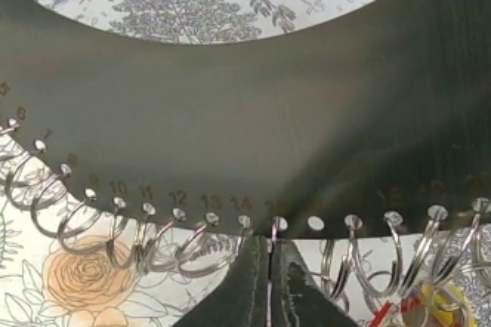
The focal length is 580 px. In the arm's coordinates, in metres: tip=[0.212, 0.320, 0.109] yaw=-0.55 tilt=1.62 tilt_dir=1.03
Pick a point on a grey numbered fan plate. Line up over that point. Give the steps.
Grey numbered fan plate: pixel (482, 82)
Where the gripper would land: (270, 253)
Gap right in the picture ~ 0.037 m
Gap up in the picture ~ 0.003 m
Picture right, in the arm's axes = (cos(yaw), sin(yaw)) = (cos(-0.55), sin(-0.55)) = (0.853, -0.523)
Picture up, in the arm's axes = (-sin(yaw), cos(yaw)) = (0.523, 0.853)
Move = gap right * picture right + gap up * picture up = 0.037 * (0.853, -0.523) + 0.003 * (0.523, 0.853) = (0.033, -0.017) m
Goal = tip + move = (0.212, 0.320) + (0.033, -0.017) = (0.245, 0.303) m
Length of the move = sqrt(0.033**2 + (-0.017)**2) = 0.037 m
Already lined up (within 0.02 m)? 0.037 >= 0.02, so no
